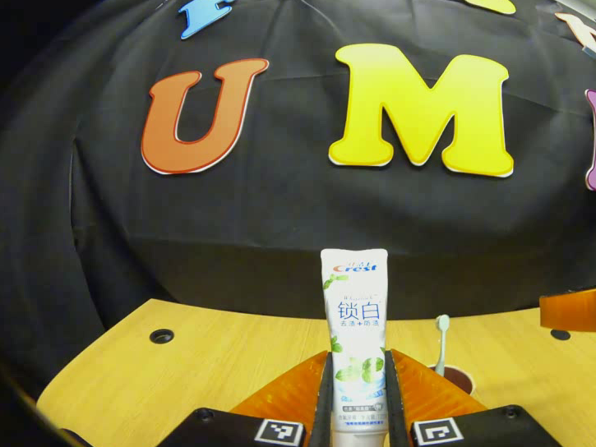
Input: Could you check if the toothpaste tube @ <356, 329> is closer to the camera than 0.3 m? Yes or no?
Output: Yes.
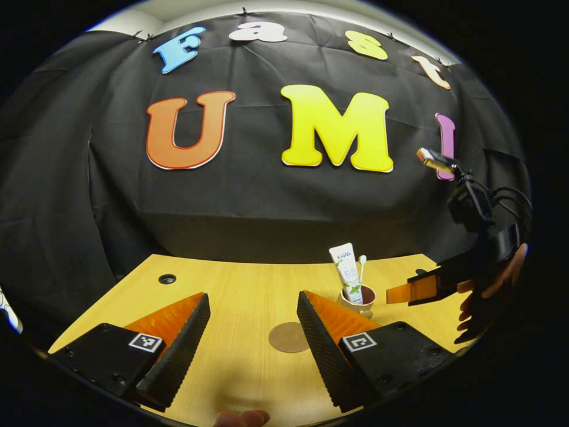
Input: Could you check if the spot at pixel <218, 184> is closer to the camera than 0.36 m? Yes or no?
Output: No.
